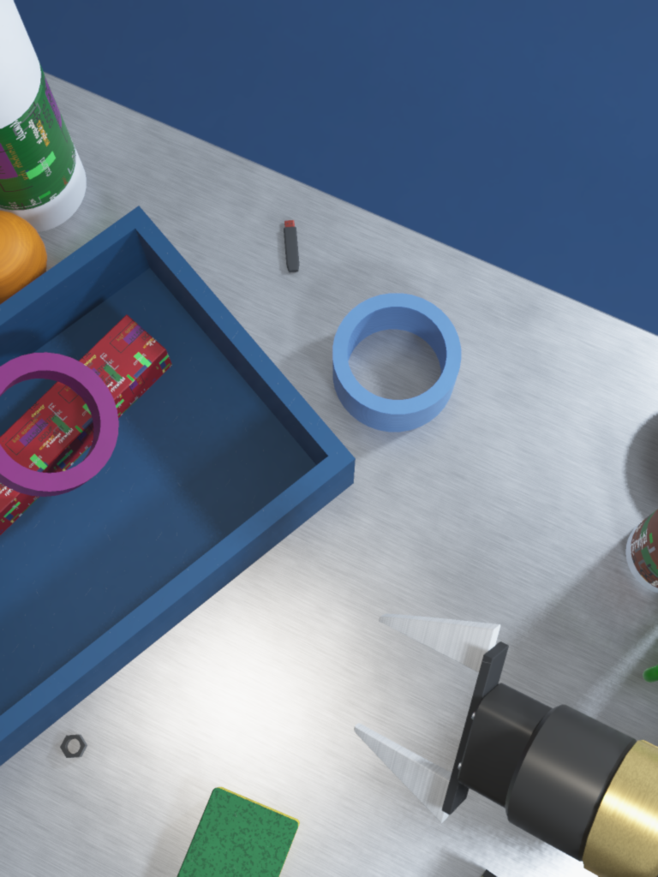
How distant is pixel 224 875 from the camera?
77.7cm

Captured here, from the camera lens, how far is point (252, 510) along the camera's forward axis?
0.877 meters

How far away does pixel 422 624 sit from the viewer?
644 millimetres

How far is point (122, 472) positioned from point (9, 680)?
0.580 feet

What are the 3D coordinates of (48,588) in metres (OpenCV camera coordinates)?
(-0.213, 0.114, 0.861)

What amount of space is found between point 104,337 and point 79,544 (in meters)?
0.161

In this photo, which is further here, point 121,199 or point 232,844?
point 121,199

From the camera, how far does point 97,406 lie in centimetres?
83.5

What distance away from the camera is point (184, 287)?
2.801 feet

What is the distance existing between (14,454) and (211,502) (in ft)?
0.500

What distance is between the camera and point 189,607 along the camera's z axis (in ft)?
2.746

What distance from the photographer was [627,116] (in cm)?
204.0

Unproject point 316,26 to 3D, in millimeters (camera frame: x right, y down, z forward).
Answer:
(-23, -762, 2095)

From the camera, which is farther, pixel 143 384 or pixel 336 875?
pixel 143 384

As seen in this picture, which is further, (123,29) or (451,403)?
(123,29)

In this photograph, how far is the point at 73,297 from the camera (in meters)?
0.885

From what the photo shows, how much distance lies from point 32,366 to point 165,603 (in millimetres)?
198

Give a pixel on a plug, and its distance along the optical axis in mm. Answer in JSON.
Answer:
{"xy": [291, 246], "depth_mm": 935}
